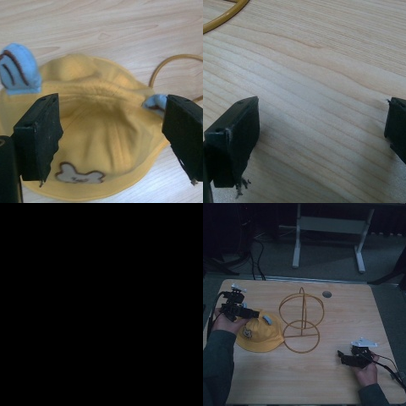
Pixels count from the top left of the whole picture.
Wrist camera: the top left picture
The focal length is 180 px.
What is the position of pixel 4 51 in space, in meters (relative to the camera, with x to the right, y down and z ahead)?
(-0.068, -0.035, 0.126)

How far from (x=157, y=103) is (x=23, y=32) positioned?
0.239 m

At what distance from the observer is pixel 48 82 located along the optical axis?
0.135m

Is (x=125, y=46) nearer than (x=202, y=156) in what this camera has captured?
No

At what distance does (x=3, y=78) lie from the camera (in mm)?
136

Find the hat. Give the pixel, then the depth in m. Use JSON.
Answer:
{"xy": [102, 140], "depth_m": 0.149}

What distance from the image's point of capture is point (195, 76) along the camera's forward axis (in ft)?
1.021

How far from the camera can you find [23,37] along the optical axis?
26.8 cm

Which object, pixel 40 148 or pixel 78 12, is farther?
pixel 78 12

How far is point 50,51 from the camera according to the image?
10.67 inches

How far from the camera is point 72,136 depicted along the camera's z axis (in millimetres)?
151

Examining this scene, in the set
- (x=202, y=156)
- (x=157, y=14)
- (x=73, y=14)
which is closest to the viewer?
(x=202, y=156)

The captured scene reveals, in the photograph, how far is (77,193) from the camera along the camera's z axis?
217 millimetres

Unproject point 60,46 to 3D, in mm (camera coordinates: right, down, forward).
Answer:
(-63, -84, 277)

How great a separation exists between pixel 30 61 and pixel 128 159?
10.5 centimetres

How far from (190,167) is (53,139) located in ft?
0.209

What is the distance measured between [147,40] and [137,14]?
0.053 meters

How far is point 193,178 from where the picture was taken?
78 mm
